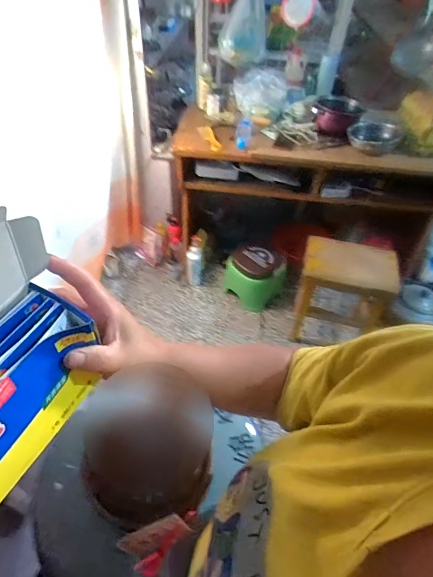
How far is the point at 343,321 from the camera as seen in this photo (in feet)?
5.848

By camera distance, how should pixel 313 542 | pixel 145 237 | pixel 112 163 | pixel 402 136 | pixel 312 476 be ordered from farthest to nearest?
pixel 145 237, pixel 112 163, pixel 402 136, pixel 312 476, pixel 313 542

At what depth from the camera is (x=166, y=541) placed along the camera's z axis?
18.40 inches

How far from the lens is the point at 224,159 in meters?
1.469

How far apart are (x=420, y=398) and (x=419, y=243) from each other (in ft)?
5.936

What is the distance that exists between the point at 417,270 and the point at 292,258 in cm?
67.8

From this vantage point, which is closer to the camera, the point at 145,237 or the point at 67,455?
the point at 67,455

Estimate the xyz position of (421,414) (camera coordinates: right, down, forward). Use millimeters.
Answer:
(129, 79, 227)

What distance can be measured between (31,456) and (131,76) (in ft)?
5.064

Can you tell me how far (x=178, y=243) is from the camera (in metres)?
1.988

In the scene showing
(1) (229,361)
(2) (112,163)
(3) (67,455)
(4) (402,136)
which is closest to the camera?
(1) (229,361)

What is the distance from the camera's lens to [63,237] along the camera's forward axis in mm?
1795

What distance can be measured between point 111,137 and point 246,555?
1.623m

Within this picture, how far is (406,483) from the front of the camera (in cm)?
20.9

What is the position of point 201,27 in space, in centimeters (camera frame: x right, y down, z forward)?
(-6.2, -110.9, 152.7)

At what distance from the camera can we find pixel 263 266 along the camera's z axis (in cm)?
184.0

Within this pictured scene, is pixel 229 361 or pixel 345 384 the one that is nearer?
pixel 345 384

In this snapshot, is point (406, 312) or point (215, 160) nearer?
point (215, 160)

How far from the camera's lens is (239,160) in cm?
147.2

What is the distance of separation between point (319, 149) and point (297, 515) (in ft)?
4.837

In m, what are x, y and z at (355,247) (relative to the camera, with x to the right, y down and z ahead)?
(0.607, -0.180, 1.564)

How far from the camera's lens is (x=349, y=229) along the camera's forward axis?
189.3 centimetres

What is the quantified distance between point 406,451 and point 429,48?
1.962m
